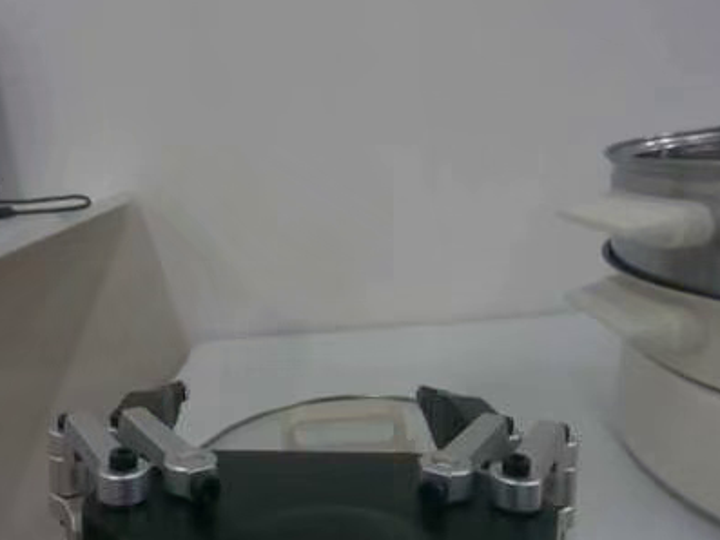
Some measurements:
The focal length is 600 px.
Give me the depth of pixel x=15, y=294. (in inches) 30.2 in
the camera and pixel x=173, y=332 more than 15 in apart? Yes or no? yes
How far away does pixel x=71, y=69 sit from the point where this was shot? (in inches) 27.4 in
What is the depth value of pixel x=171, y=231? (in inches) 29.2 in
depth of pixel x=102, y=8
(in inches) 26.6 in
